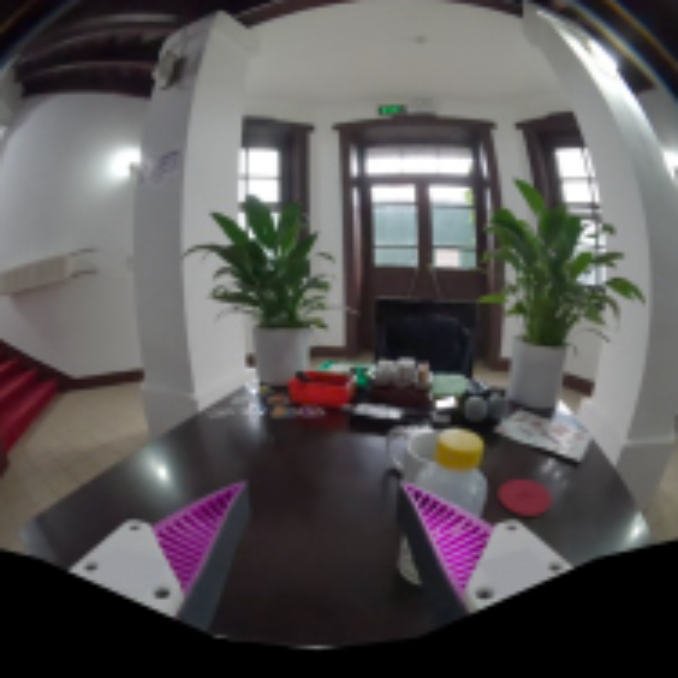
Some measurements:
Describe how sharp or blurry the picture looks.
Soft and slightly blurry
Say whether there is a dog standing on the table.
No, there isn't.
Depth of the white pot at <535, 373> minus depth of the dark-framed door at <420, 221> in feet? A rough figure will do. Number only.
-10
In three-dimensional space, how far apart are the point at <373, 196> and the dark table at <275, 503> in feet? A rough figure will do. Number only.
13
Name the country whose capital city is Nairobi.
Nairobi is the capital of Kenya.
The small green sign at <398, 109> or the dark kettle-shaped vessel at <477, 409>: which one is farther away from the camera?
small green sign
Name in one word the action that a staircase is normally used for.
Climbing
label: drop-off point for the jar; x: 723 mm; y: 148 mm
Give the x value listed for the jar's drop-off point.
723 mm
